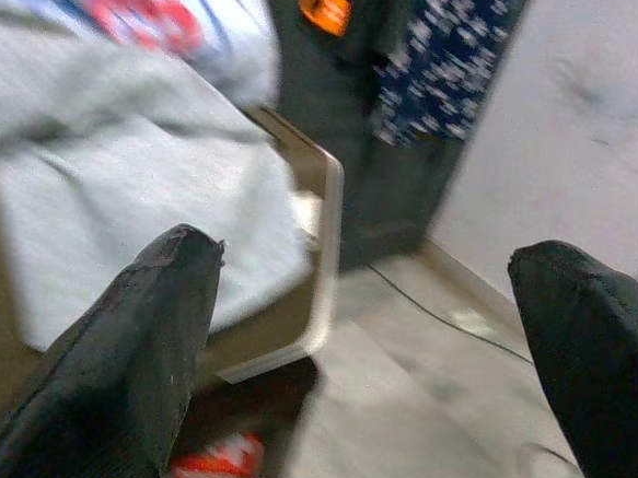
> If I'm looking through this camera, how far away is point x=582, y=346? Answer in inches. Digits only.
2.9
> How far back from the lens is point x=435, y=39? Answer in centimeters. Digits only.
93.5
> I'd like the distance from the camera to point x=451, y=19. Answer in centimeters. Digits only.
94.7
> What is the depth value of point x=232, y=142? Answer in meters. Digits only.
0.331
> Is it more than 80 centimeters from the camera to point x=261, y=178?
No.
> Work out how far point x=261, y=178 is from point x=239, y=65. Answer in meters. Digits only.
0.165
